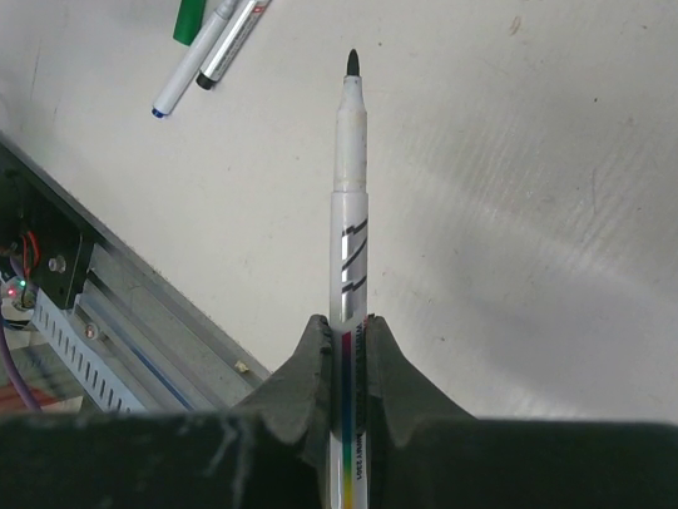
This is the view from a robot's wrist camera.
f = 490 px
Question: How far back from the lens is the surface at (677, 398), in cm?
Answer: 15.3 centimetres

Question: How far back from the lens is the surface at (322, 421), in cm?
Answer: 7.1 centimetres

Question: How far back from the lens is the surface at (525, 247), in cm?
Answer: 18.0 centimetres

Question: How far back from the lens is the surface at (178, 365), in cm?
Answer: 30.3 centimetres

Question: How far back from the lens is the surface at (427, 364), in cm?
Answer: 20.4 centimetres

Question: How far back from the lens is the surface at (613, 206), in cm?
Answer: 16.3 centimetres

